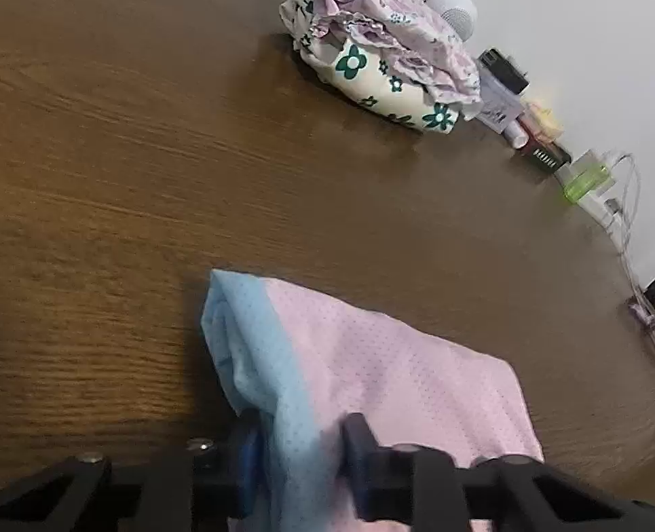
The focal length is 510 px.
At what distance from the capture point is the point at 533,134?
0.743 m

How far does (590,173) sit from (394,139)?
0.554 m

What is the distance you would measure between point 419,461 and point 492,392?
0.433 ft

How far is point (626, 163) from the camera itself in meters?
0.844

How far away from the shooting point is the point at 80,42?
245mm

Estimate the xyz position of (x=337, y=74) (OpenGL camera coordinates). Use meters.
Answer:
(0.009, 0.149, -0.373)

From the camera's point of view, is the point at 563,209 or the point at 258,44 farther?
the point at 563,209

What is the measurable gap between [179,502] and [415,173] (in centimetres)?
35.5

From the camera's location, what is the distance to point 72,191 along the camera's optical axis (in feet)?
0.592

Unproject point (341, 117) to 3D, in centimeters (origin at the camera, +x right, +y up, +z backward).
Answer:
(1.1, 11.5, -38.1)

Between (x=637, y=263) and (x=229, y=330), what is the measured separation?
1.386 meters

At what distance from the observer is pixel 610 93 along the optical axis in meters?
0.802

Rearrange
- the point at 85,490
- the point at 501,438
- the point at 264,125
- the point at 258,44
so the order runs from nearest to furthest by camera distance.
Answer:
the point at 85,490, the point at 501,438, the point at 264,125, the point at 258,44

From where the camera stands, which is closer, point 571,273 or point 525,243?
point 525,243

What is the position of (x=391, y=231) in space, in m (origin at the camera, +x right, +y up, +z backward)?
(0.040, 0.022, -0.313)

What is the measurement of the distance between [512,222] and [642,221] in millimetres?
921

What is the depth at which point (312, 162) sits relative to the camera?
307 millimetres

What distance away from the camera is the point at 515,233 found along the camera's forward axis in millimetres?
472

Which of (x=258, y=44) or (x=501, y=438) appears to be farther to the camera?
(x=258, y=44)

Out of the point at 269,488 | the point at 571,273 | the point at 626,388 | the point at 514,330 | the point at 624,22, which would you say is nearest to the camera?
the point at 269,488

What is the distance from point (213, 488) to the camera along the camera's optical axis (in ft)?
0.301

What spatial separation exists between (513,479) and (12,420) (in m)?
0.128

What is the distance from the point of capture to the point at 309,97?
0.372 m
